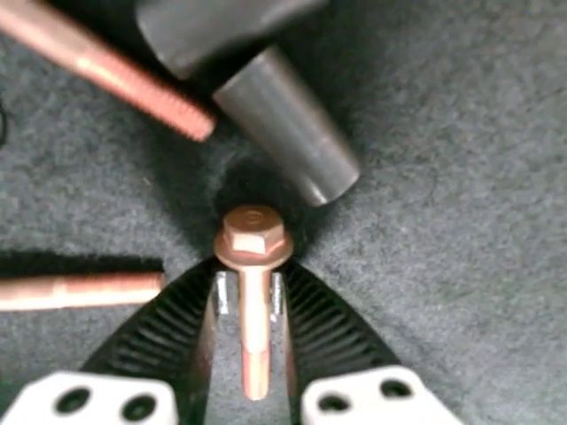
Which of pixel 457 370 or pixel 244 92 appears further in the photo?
pixel 457 370

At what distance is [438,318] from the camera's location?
5.70 inches

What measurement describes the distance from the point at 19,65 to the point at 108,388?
82 millimetres

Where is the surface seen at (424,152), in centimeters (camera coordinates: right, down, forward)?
(4.1, -1.5, 11.3)

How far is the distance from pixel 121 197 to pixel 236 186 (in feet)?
0.112

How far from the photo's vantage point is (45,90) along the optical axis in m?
0.105

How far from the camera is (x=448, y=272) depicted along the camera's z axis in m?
0.134

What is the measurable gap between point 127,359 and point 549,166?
0.390 ft

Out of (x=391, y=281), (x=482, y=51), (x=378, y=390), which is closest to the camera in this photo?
(x=378, y=390)

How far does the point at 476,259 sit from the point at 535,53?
64 millimetres

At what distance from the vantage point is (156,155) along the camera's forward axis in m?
0.113

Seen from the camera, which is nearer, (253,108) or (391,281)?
(253,108)

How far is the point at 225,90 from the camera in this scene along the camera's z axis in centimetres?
9.1

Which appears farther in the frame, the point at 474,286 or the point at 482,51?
the point at 474,286

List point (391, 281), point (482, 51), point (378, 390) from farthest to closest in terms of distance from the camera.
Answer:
point (391, 281)
point (482, 51)
point (378, 390)

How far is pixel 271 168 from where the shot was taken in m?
0.115

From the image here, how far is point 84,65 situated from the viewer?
0.307ft

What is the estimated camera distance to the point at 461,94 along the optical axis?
104 mm

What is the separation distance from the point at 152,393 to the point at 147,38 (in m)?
0.072

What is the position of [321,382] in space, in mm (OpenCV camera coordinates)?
(9, 34, 78)

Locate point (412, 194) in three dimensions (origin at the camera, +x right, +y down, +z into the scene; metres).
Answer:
(0.040, -0.004, 0.119)

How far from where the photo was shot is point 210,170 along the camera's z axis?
4.51 inches

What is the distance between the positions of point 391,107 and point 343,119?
0.013 meters
